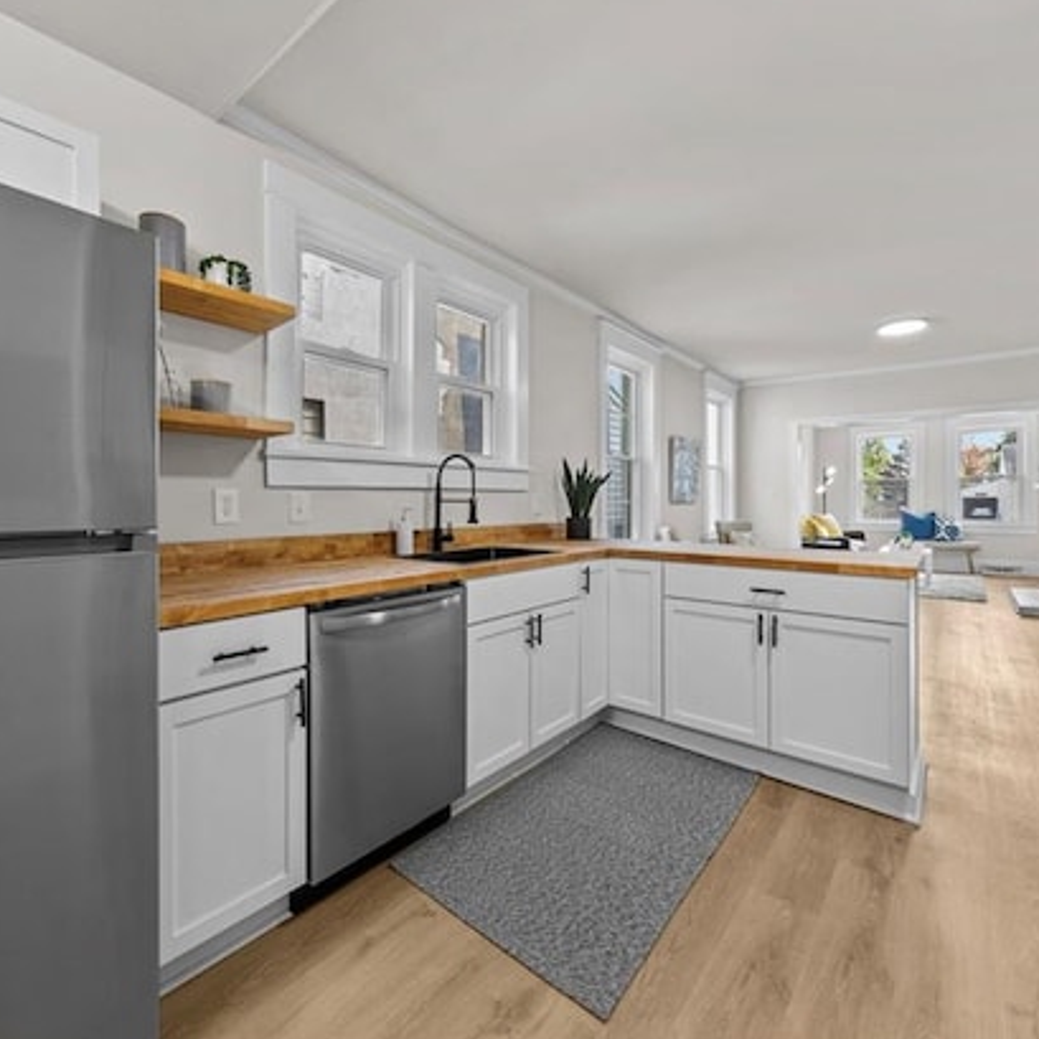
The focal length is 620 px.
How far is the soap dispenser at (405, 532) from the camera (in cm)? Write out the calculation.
Edges: (404, 508), (404, 557)
True size ≈ 20.8 cm
Size in pixels = 557 - 508 = 49 px
Distance = focal length · true size / size in pixels = 620 · 20.8 / 49 = 263.2 cm
